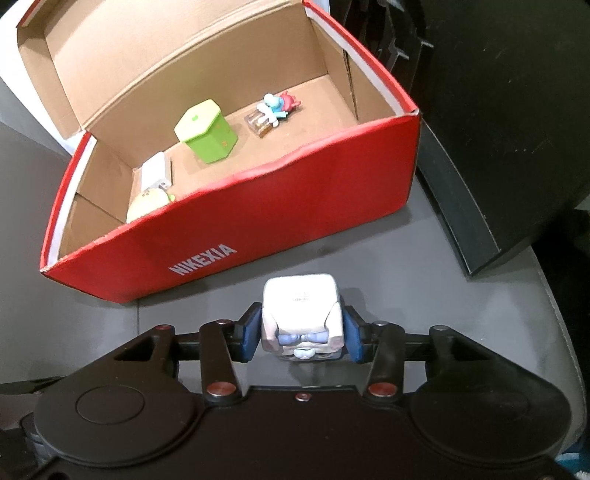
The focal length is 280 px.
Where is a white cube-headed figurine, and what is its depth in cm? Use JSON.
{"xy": [301, 314], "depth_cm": 12.0}
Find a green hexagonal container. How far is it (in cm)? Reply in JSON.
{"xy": [207, 131], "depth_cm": 23.4}
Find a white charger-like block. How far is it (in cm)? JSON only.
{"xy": [159, 174], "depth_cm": 27.3}
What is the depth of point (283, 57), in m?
0.243
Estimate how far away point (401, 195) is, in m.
0.171
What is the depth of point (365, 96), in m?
0.174
